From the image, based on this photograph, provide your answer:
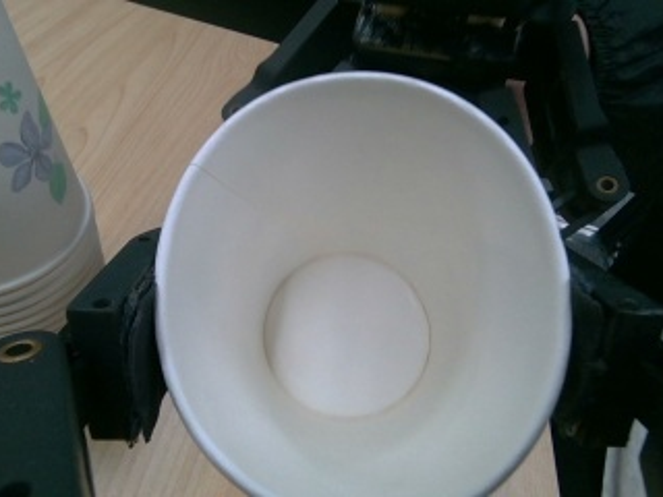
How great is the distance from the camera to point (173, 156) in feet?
1.087

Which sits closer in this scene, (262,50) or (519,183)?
(519,183)

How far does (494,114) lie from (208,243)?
98mm

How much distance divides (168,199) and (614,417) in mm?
283

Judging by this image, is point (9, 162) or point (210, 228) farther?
point (9, 162)

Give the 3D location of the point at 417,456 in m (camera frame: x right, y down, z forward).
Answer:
(0.016, 0.038, 0.084)

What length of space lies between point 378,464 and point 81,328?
57 millimetres

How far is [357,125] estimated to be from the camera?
0.091 metres

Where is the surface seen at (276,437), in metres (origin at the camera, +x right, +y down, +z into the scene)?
(-0.011, 0.036, 0.085)

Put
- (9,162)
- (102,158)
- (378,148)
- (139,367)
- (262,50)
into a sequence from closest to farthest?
(139,367)
(378,148)
(9,162)
(102,158)
(262,50)

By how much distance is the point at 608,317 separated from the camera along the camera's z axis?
2.93 inches

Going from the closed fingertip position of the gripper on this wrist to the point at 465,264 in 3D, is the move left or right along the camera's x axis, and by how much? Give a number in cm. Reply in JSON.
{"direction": "right", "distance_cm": 2.8}

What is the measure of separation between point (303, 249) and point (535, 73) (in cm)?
9.3

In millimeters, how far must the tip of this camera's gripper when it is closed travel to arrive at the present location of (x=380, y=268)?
22

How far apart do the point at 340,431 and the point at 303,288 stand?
0.139 feet

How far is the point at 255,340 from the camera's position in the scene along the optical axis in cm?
11.4

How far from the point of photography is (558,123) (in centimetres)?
13.5

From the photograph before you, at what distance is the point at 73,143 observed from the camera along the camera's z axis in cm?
31.5

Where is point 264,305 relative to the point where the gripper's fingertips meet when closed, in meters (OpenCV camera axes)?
(-0.018, 0.013, 0.009)

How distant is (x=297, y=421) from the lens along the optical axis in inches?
3.83

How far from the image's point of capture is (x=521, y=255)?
0.286 ft

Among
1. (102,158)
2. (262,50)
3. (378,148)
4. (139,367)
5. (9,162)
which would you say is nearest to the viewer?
(139,367)

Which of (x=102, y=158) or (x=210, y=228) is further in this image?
(x=102, y=158)

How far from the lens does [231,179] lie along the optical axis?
0.287ft

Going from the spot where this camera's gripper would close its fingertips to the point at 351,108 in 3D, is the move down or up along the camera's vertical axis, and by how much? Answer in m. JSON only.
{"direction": "up", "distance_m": 0.029}

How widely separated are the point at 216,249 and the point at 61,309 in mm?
112

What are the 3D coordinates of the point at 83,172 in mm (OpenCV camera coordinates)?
(-174, -53, 301)
